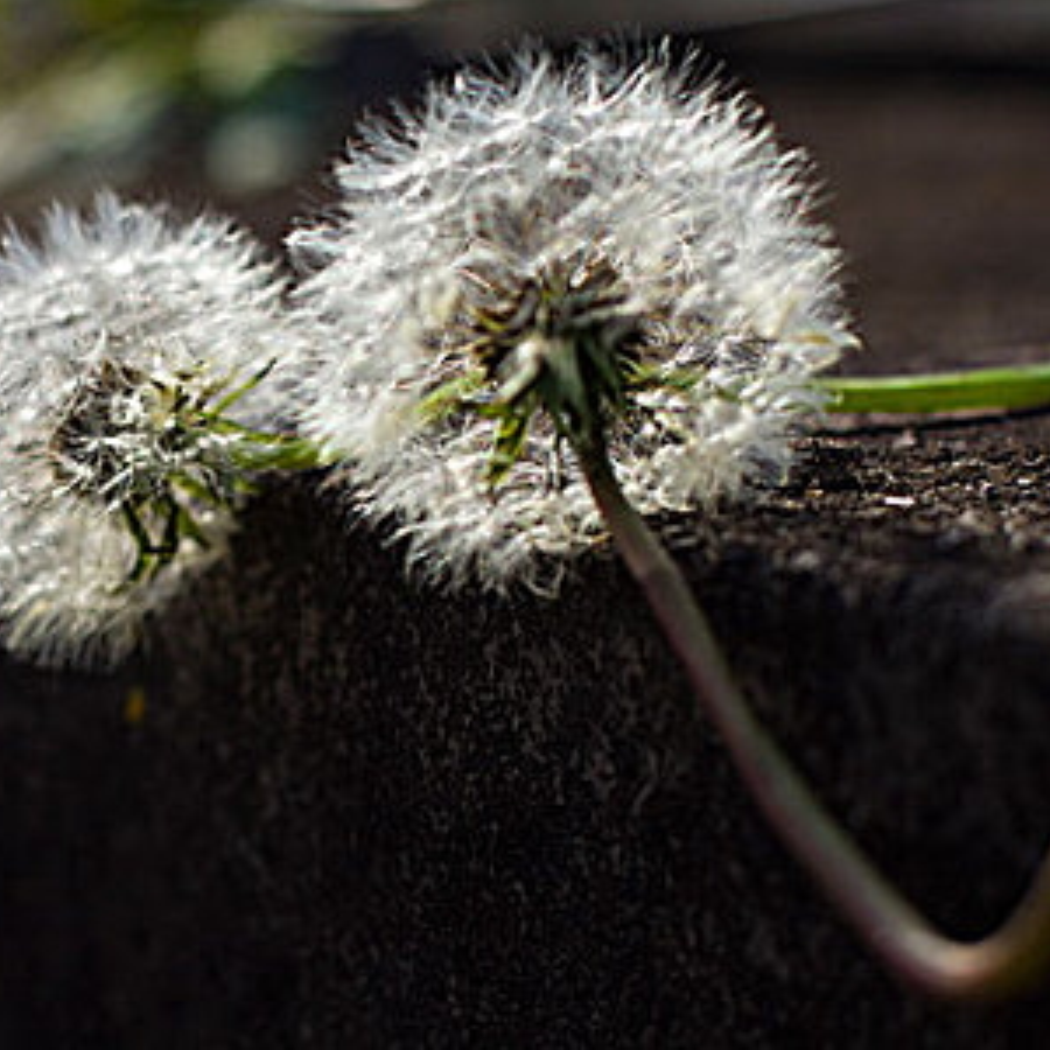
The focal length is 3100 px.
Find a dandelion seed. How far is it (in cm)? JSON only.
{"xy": [582, 281], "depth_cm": 23.6}
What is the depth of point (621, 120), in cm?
24.2
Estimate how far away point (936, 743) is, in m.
0.231
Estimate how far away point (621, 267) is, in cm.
23.7
